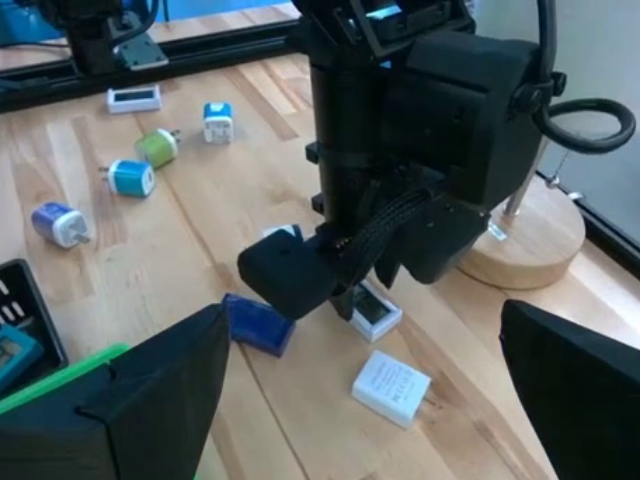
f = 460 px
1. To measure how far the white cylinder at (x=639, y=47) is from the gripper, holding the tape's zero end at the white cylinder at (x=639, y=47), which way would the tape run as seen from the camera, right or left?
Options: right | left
left
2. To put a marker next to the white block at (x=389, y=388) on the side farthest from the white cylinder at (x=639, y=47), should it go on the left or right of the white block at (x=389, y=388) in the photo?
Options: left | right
left
